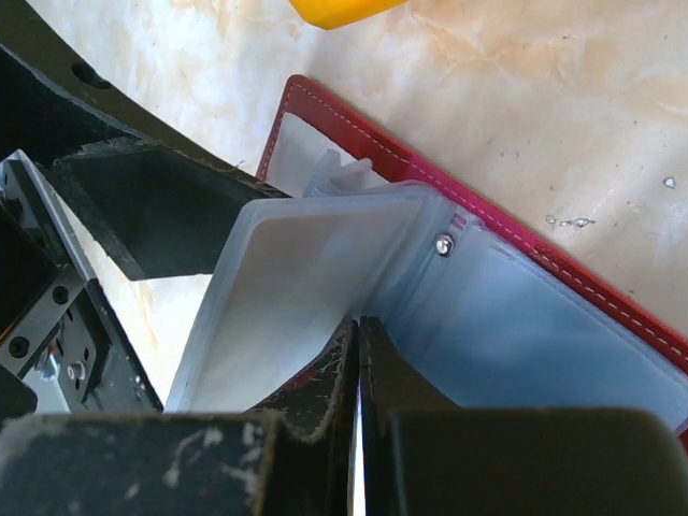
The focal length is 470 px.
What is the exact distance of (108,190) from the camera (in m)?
0.135

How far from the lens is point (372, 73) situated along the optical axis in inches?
5.59

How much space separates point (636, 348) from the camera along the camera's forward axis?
9.8 cm

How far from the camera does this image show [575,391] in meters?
0.106

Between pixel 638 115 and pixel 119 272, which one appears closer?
pixel 638 115

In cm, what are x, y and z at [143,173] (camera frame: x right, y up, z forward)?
(-5.4, 2.3, 12.9)

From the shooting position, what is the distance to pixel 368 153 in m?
0.145

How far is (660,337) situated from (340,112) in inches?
4.33

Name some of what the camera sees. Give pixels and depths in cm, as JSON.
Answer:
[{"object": "holder", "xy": [617, 312], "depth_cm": 10.1}, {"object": "pocket", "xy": [285, 269], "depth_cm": 11.5}]

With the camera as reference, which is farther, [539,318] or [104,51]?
[104,51]

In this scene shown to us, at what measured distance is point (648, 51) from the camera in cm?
9.2

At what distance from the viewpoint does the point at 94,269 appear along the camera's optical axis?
1.050ft

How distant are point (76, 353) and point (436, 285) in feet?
0.967

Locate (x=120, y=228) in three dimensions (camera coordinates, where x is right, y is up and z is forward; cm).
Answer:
(-6.7, 0.9, 14.5)

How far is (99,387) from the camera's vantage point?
33.0 cm

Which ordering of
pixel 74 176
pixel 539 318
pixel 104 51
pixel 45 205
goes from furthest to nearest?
pixel 45 205 > pixel 104 51 > pixel 74 176 > pixel 539 318

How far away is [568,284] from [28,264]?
0.514 feet

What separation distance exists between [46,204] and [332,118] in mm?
300
